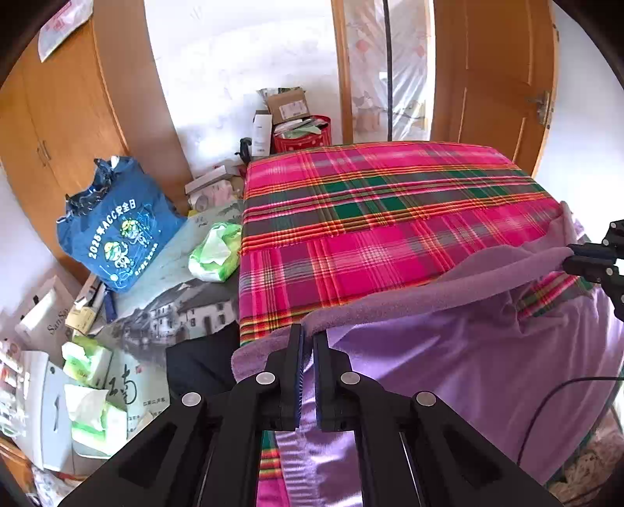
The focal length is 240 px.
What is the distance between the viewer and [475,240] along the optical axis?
299 mm

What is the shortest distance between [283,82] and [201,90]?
43.8cm

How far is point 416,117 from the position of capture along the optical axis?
1.487m

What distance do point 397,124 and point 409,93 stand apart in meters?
0.288

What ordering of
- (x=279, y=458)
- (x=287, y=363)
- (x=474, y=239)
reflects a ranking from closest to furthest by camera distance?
(x=287, y=363)
(x=279, y=458)
(x=474, y=239)

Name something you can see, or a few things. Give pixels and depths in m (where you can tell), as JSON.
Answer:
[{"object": "pink plaid bed cover", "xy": [371, 218], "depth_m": 0.344}, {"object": "red round tin", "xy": [304, 135], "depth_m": 0.996}, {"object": "purple garment", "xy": [460, 351], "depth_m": 0.177}, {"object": "blue drawstring bag", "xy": [117, 230], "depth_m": 0.405}, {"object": "wooden wardrobe", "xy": [59, 129]}]

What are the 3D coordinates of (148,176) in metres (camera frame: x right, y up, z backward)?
(-0.427, 0.240, -0.493)

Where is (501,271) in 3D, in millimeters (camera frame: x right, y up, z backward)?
(126, -2, -123)

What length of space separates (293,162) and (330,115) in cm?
95.5

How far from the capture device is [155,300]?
442mm

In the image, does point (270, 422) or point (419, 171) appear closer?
point (270, 422)

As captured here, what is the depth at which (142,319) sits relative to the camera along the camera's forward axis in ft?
1.353

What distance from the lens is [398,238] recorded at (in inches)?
12.39

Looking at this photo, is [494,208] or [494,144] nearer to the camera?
[494,208]

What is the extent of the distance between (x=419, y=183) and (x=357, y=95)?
1.365 metres

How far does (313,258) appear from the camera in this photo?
1.001 ft

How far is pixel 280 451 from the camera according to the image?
16.1 cm

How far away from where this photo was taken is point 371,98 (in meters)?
1.343
